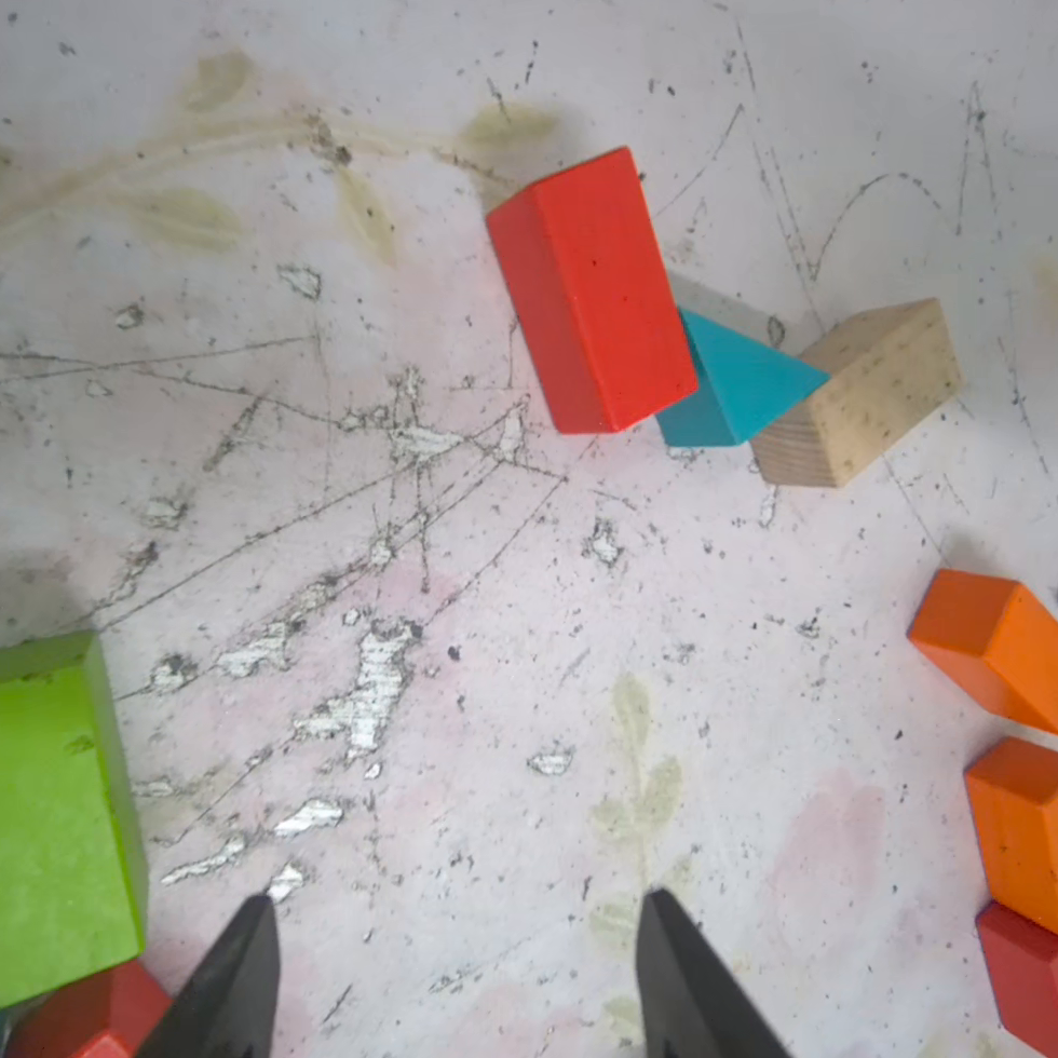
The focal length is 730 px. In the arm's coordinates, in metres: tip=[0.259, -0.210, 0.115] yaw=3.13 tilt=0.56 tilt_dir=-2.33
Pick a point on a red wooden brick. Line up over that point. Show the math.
Red wooden brick: at (75, 1043)
Spot straight below the gripper: (307, 708)
Gap right in the image ~ -0.054 m
Gap up in the image ~ -0.054 m
Image right, in the arm's axes = (cos(yaw), sin(yaw)) = (cos(3.13), sin(3.13)) = (-1.000, 0.012)
Image up, in the arm's axes = (-sin(yaw), cos(yaw)) = (-0.012, -1.000)
Move = gap right * image right + gap up * image up = -0.054 * (-1.000, 0.012) + (-0.054) * (-0.012, -1.000) = (0.055, 0.053) m
Target = tip + move = (0.259, -0.210) + (0.055, 0.053) = (0.314, -0.157) m
Length of the move = sqrt(0.055**2 + 0.053**2) = 0.076 m
Already lined up (within 0.02 m)? 0.076 >= 0.02, so no
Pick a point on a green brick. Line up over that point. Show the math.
Green brick: at (16, 723)
Spot straight below the gripper: (307, 708)
Gap right in the image ~ -0.061 m
Gap up in the image ~ 0.013 m, after correcting for the viewing angle (in raw pixels, the point is below the landing spot)
Image right, in the arm's axes = (cos(yaw), sin(yaw)) = (cos(3.13), sin(3.13)) = (-1.000, 0.012)
Image up, in the arm's axes = (-sin(yaw), cos(yaw)) = (-0.012, -1.000)
Move = gap right * image right + gap up * image up = -0.061 * (-1.000, 0.012) + 0.013 * (-0.012, -1.000) = (0.061, -0.014) m
Target = tip + move = (0.259, -0.210) + (0.061, -0.014) = (0.320, -0.224) m
Length of the move = sqrt(0.061**2 + (-0.014)**2) = 0.063 m
Already lined up (within 0.02 m)? 0.063 >= 0.02, so no
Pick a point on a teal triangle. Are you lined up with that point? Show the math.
Teal triangle: at (758, 382)
Spot straight below the gripper: (307, 708)
Gap right in the image ~ 0.117 m
Gap up in the image ~ 0.080 m
Image right, in the arm's axes = (cos(yaw), sin(yaw)) = (cos(3.13), sin(3.13)) = (-1.000, 0.012)
Image up, in the arm's axes = (-sin(yaw), cos(yaw)) = (-0.012, -1.000)
Move = gap right * image right + gap up * image up = 0.117 * (-1.000, 0.012) + 0.080 * (-0.012, -1.000) = (-0.118, -0.079) m
Target = tip + move = (0.259, -0.210) + (-0.118, -0.079) = (0.141, -0.289) m
Length of the move = sqrt((-0.118)**2 + (-0.079)**2) = 0.142 m
Lined up (within 0.02 m)? 0.142 >= 0.02, so no
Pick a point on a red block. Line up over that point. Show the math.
Red block: at (571, 233)
Spot straight below the gripper: (307, 708)
Gap right in the image ~ 0.059 m
Gap up in the image ~ 0.111 m
Image right, in the arm's axes = (cos(yaw), sin(yaw)) = (cos(3.13), sin(3.13)) = (-1.000, 0.012)
Image up, in the arm's axes = (-sin(yaw), cos(yaw)) = (-0.012, -1.000)
Move = gap right * image right + gap up * image up = 0.059 * (-1.000, 0.012) + 0.111 * (-0.012, -1.000) = (-0.060, -0.110) m
Target = tip + move = (0.259, -0.210) + (-0.060, -0.110) = (0.199, -0.320) m
Length of the move = sqrt((-0.060)**2 + (-0.110)**2) = 0.125 m
Already lined up (within 0.02 m)? 0.125 >= 0.02, so no
